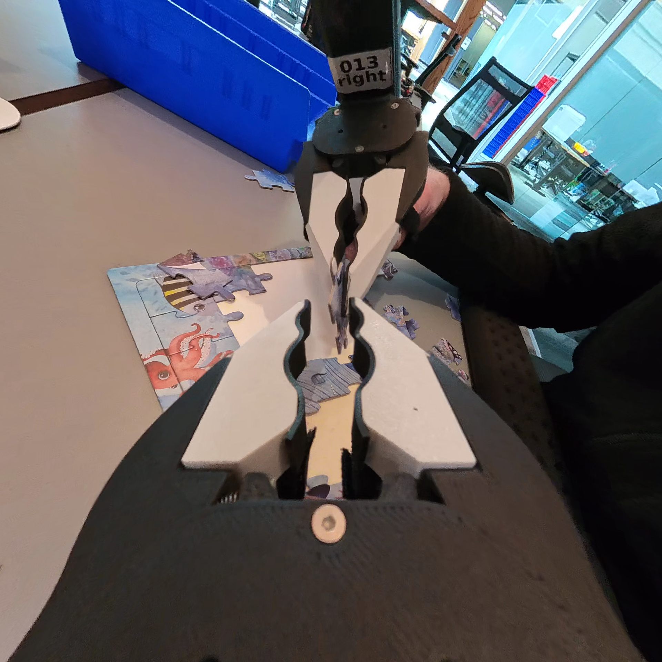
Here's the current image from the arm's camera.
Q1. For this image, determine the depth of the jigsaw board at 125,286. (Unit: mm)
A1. 202 mm, roughly.

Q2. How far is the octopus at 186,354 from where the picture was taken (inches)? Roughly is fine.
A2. The octopus at 186,354 sits about 8 in away.

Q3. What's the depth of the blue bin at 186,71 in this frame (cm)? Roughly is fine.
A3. Approximately 31 cm.

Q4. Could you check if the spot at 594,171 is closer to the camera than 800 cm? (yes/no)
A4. Yes.

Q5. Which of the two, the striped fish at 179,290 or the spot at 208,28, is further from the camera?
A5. It would be the spot at 208,28.

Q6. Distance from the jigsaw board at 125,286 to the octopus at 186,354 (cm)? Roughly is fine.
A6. Estimated: 7 cm.

